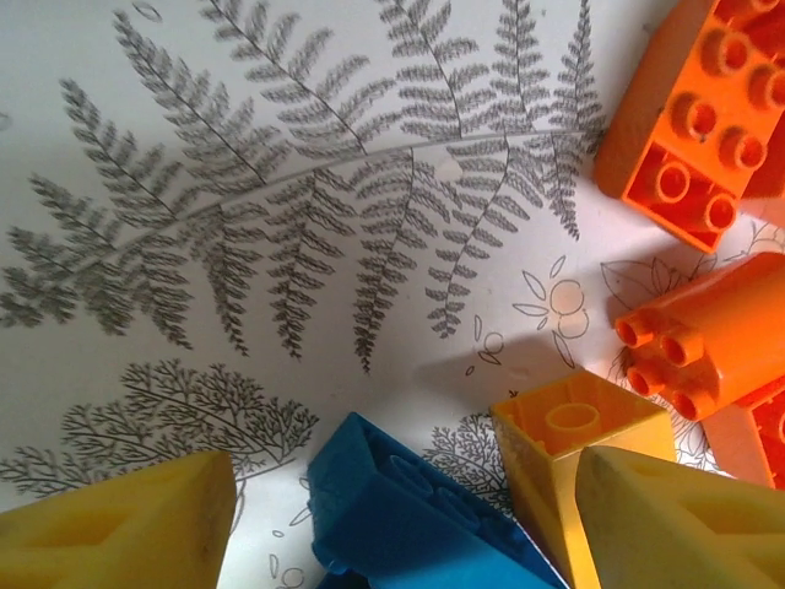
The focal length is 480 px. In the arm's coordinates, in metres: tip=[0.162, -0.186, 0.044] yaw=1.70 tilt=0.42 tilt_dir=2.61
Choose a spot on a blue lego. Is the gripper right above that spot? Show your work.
Blue lego: pixel (396, 524)
Where the gripper would land: (385, 434)
Error right in the image ≈ -0.002 m
Error up in the image ≈ -0.012 m
Image right, in the arm's axes = (cos(yaw), sin(yaw)) = (cos(1.70), sin(1.70)) = (-0.129, 0.992)
Image up, in the arm's axes = (-sin(yaw), cos(yaw)) = (-0.992, -0.129)
Move = error right × image right + error up × image up = -0.002 × (-0.129, 0.992) + (-0.012) × (-0.992, -0.129) = (0.012, 0.000) m
Target = tip + move = (0.162, -0.186) + (0.012, 0.000) = (0.174, -0.186) m
Distance to move = √(0.012² + 0.000²) = 0.012 m
Lined up (within 0.02 m)? 0.012 < 0.02, so yes
